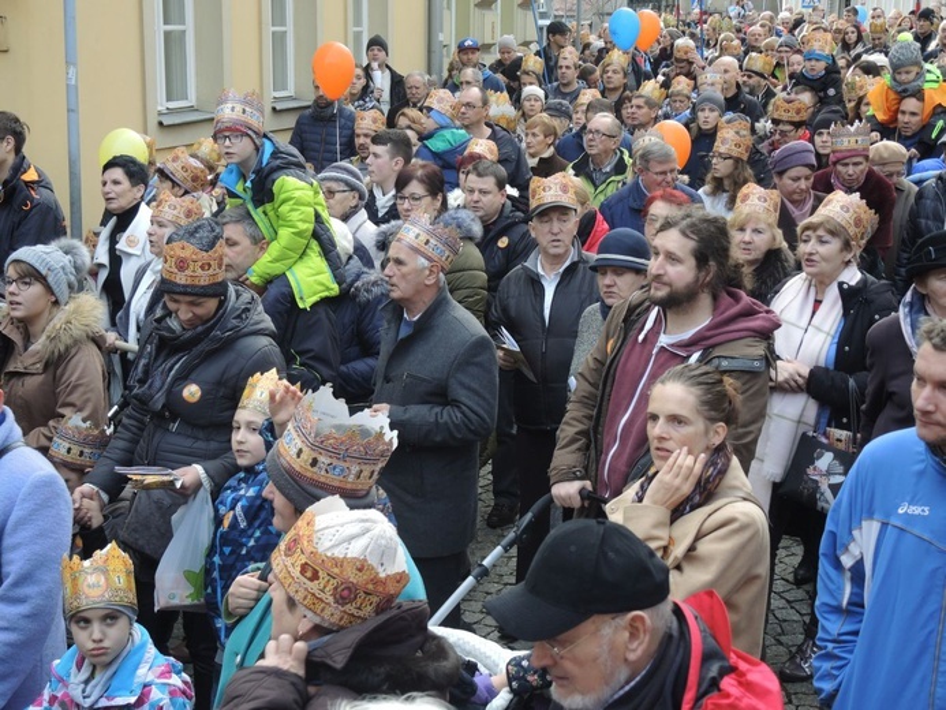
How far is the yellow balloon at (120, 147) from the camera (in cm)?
941.4
